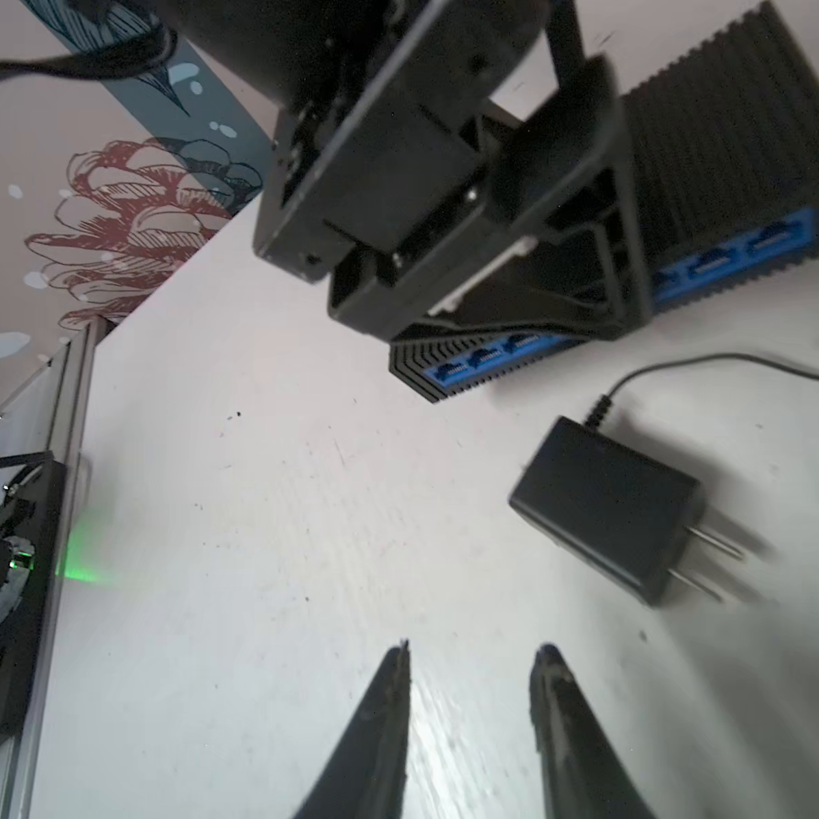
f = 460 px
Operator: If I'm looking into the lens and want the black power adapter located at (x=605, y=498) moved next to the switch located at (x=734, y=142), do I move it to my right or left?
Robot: left
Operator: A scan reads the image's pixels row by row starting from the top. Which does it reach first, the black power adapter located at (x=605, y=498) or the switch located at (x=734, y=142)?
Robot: the switch
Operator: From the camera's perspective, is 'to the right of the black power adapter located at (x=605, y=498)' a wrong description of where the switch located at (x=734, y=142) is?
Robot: no
